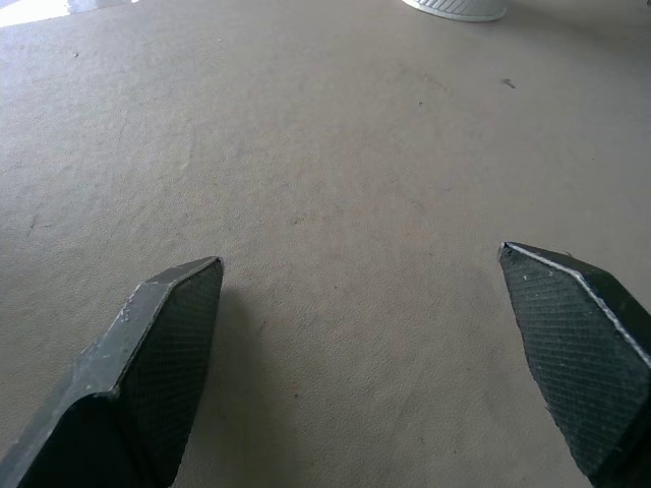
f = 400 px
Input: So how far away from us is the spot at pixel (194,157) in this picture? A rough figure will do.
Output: 13 cm
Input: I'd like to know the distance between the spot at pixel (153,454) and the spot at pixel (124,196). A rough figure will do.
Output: 8 cm
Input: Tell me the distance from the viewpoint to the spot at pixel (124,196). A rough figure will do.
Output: 12 cm
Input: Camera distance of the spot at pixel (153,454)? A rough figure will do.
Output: 6 cm
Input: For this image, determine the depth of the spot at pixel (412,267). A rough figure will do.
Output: 12 cm
